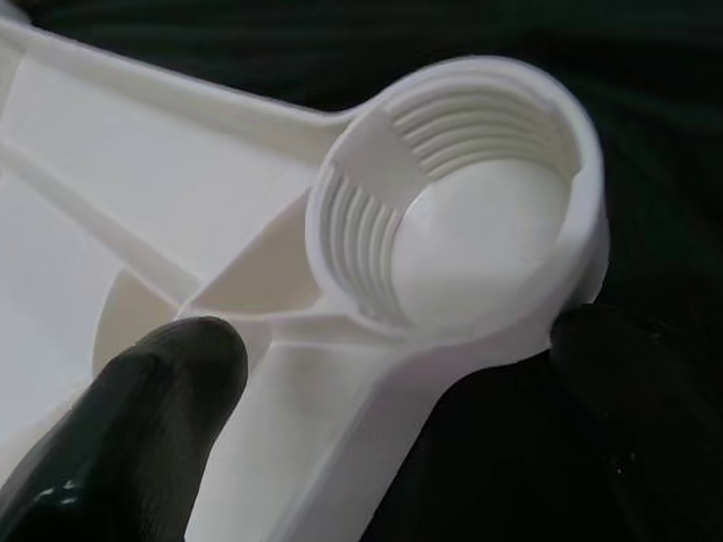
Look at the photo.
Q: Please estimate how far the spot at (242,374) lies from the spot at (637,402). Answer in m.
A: 0.066
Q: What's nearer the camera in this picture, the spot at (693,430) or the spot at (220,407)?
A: spot at (693,430)
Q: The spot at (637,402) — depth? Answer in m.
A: 0.072
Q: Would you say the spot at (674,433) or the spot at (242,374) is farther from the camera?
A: spot at (242,374)
